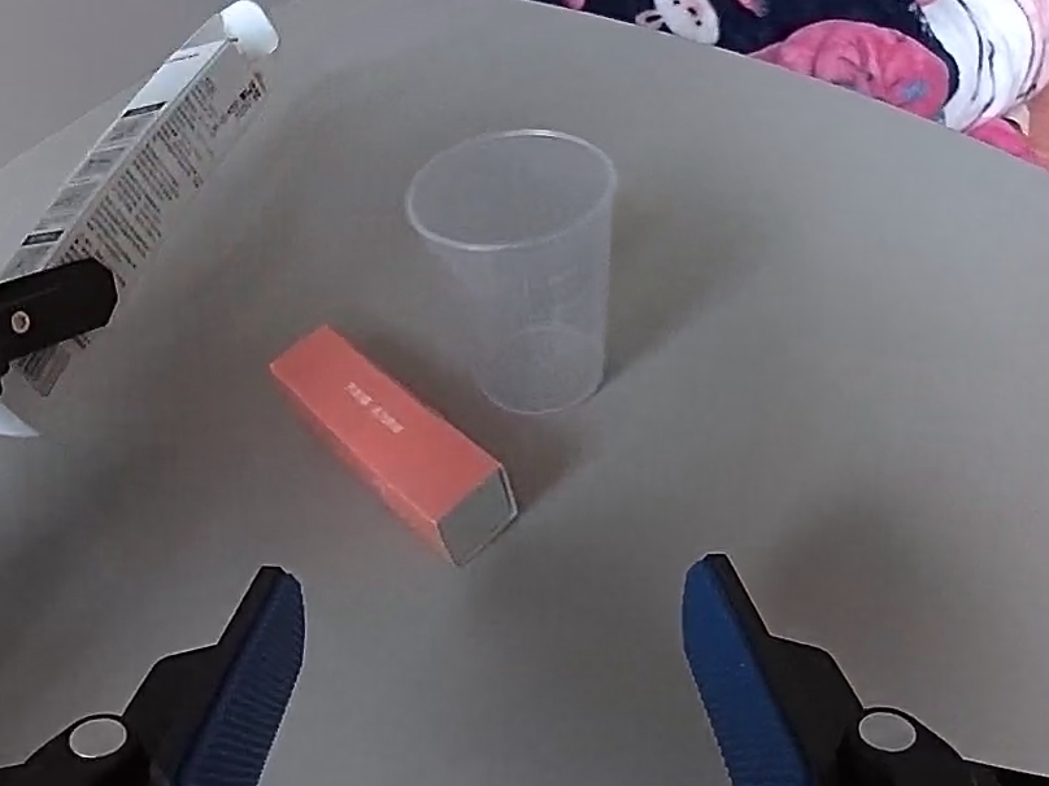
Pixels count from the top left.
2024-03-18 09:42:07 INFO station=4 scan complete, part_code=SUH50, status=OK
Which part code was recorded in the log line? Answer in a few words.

Part code SUH50

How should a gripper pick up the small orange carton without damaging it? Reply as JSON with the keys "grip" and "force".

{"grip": "across its two long sides, near the middle", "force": "gentle, so the card is not crushed"}

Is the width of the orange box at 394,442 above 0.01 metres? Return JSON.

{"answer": true}

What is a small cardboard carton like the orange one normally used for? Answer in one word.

Packaging

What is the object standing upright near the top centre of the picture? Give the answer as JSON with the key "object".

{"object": "clear plastic cup"}

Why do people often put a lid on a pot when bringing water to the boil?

A lid traps heat, so the water boils sooner and uses less energy.

